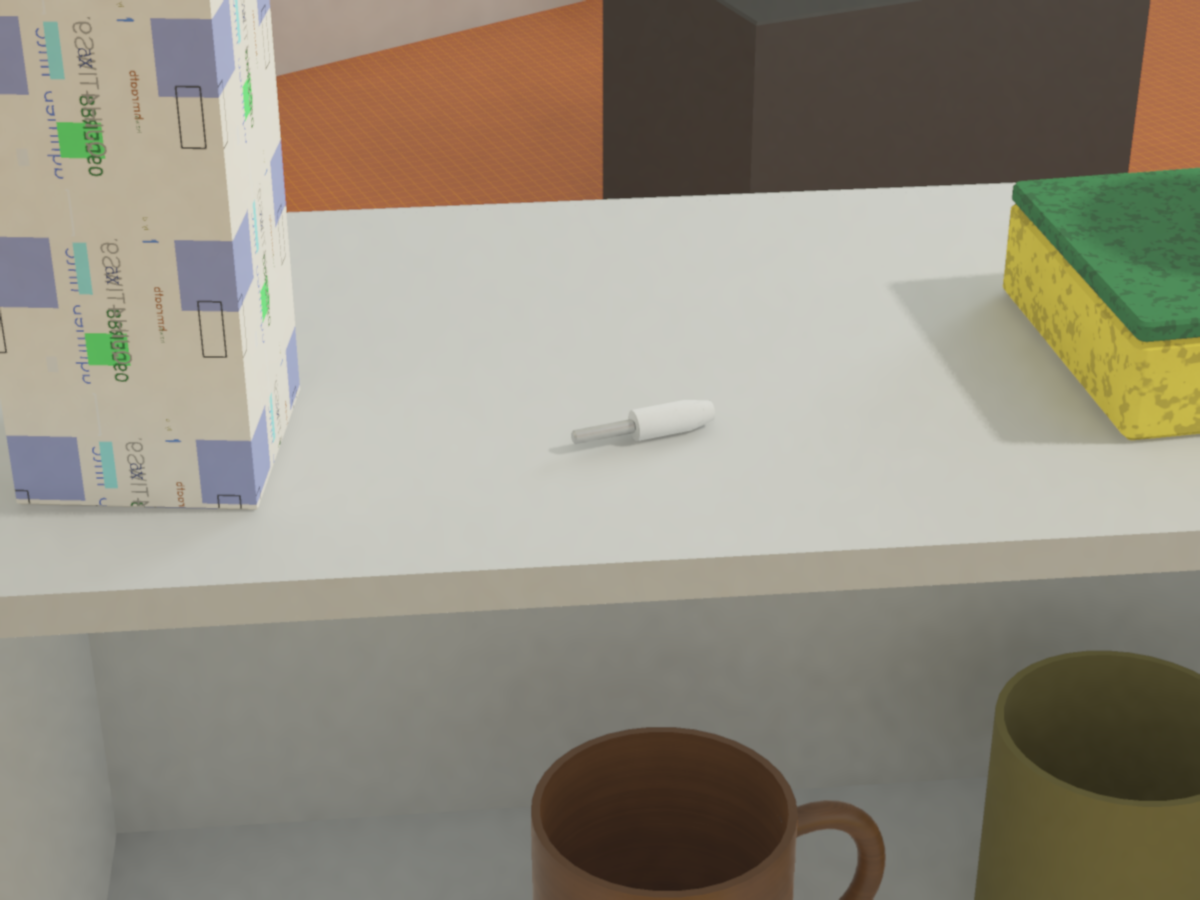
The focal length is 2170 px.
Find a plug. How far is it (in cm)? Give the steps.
Position in the image: (652, 422)
Edges: (571, 437), (714, 409)
Size in the image = sqrt((714 - 571)**2 + (437 - 409)**2) = 146 px
Real size ~ 4.2 cm
Depth = focal length * real size / size in the image = 2170 * 4.2 / 146 = 62.4 cm
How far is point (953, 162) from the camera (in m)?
3.187
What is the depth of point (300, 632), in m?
0.809
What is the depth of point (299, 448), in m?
0.591
